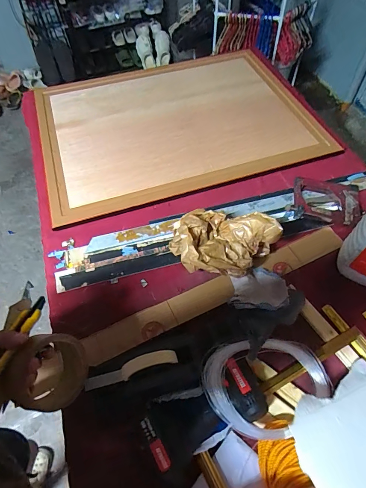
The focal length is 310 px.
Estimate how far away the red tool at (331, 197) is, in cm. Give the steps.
Edge pixels: (293, 197), (360, 207)
Actual size across the line of sight: about 17.3 cm
Size in the image = sqrt((360 - 293)^2 + (207 - 197)^2) = 68 px
Distance from the camera = focal length * actual size / size in the image = 310 * 17.3 / 68 = 78.9 cm
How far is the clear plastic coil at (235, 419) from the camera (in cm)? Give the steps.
Edge pixels: (202, 386), (332, 386)
Actual size across the line of sight: about 21.6 cm
Size in the image = 332 - 202 = 130 px
Distance from the camera = focal length * actual size / size in the image = 310 * 21.6 / 130 = 51.5 cm
